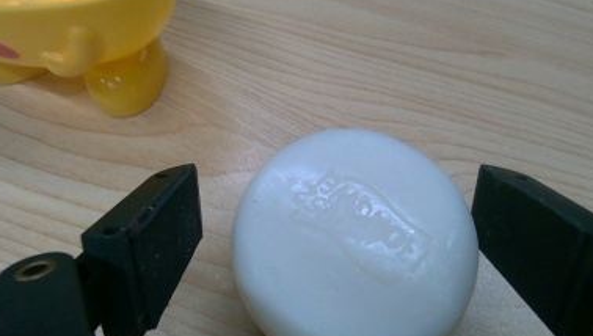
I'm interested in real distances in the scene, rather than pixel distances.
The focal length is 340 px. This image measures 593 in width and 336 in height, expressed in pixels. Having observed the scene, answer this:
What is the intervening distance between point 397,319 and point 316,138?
0.05 m

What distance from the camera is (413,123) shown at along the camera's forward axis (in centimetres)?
14.5

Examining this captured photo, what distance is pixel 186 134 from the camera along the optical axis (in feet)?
0.47

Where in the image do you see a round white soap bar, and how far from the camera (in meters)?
(354, 244), 0.083 meters

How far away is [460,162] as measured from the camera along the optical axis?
13.5 cm

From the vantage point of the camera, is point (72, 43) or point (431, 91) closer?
point (72, 43)

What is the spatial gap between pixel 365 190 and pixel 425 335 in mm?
36

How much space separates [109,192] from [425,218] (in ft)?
0.37

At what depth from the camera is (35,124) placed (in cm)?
14.7

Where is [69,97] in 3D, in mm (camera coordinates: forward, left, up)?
(154, 101, 31)

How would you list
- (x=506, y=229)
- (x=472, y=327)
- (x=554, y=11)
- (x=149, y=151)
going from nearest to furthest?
(x=506, y=229) < (x=472, y=327) < (x=149, y=151) < (x=554, y=11)

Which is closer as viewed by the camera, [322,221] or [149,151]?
[322,221]

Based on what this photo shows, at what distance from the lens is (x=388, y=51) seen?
166 mm

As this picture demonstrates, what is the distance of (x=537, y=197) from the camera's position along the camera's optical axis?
72mm

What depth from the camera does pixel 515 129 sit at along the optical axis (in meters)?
0.14

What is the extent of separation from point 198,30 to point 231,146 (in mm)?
73

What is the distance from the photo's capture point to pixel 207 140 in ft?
0.47

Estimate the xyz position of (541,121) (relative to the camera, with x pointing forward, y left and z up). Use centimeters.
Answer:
(14.4, -10.7, 2.0)

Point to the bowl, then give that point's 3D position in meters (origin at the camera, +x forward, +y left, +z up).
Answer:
(75, 30), at (0.105, 0.067, 0.042)
